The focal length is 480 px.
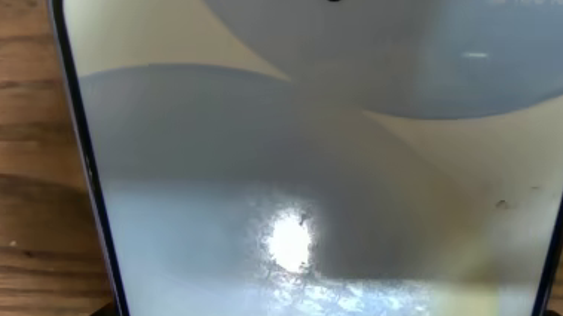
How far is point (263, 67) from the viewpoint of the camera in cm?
7.2

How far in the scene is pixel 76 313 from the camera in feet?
0.332

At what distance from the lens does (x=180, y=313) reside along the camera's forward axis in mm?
93

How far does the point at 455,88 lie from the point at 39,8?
6.2 centimetres

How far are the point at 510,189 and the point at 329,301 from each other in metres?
0.038

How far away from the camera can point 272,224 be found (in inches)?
3.27

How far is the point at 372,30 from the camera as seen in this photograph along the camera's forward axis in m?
0.068

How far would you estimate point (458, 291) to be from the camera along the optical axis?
0.280 feet

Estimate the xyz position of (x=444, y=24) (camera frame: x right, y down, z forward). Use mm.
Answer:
(23, -19, 67)

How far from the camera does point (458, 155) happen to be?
0.245 feet

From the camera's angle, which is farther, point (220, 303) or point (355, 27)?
point (220, 303)

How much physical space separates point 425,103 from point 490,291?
0.129 feet

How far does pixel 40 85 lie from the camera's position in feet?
0.263

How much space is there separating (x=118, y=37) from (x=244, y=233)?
0.037 meters

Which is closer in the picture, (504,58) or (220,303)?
(504,58)

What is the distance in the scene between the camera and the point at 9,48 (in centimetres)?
7.8

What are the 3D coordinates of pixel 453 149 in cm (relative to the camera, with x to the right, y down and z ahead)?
(2.7, -0.1, 7.4)

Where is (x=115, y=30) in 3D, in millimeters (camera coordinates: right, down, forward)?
(-24, -18, 73)

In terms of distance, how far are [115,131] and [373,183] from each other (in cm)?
4.2

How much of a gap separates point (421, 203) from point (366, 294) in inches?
0.82
